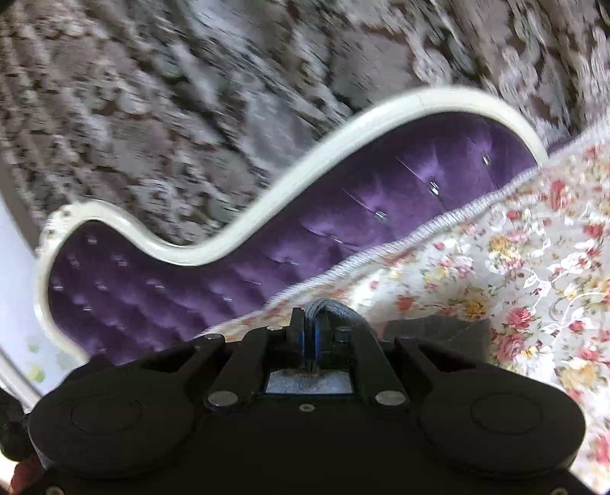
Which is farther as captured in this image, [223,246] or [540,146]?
[223,246]

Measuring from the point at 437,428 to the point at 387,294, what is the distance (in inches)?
12.19

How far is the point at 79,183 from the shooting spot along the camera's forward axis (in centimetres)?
58.8

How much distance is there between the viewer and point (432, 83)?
358 millimetres

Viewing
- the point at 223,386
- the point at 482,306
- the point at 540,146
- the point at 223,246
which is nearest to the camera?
the point at 223,386

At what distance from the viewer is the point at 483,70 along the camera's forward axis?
318mm

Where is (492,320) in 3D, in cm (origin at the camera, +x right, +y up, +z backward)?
(16.6, -6.3, -21.3)

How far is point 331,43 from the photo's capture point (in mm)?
352

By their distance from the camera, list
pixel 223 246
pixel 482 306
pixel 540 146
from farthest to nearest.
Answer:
pixel 223 246 → pixel 540 146 → pixel 482 306

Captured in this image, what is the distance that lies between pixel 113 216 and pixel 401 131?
674 millimetres

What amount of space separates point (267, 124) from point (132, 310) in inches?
22.12

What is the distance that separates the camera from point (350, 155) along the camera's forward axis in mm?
418

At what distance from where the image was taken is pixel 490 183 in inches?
14.15

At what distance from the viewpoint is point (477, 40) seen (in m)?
0.286

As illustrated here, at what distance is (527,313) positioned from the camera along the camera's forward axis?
0.189 meters

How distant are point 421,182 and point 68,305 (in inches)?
35.12

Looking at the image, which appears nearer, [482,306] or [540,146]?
[482,306]

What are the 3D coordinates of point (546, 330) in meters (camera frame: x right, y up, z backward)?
(0.192, -0.064, -0.164)

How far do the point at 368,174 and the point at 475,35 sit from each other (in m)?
0.298

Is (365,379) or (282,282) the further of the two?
(282,282)

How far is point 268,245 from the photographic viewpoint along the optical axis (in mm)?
508

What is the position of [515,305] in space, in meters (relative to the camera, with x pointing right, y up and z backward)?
(0.188, -0.050, -0.206)

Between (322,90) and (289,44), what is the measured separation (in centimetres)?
9.8
